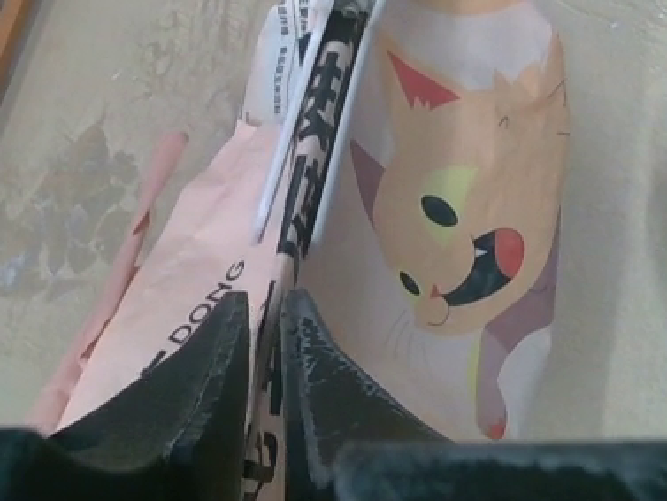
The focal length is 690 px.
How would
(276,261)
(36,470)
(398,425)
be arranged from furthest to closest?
1. (276,261)
2. (398,425)
3. (36,470)

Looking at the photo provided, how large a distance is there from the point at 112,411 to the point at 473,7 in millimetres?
175

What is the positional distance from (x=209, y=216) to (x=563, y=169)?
11.7 cm

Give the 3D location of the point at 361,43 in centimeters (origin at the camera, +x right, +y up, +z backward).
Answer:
(0.7, 5.3, -17.2)

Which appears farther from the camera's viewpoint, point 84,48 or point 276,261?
point 84,48

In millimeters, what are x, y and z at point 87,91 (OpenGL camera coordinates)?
(-139, 90, -377)

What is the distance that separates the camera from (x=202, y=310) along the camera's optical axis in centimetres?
20.2

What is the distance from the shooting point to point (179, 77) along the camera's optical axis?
36.4cm

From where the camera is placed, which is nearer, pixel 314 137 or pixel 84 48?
pixel 314 137

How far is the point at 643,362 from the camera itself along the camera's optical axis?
281mm

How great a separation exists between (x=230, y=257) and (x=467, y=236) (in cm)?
7.3

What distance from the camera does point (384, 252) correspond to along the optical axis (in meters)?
0.202

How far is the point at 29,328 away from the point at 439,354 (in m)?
0.241

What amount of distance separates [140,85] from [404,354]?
9.63 inches

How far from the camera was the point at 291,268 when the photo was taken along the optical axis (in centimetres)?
15.8

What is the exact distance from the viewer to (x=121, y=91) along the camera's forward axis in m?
0.371

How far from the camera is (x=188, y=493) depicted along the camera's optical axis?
73mm

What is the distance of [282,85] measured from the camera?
246mm

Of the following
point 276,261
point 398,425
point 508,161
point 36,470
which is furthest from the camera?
point 508,161

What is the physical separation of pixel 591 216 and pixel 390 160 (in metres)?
0.131

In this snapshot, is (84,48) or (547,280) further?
(84,48)

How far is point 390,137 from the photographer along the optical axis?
206mm

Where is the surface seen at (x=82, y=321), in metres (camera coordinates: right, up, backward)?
(-0.128, -0.036, -0.348)
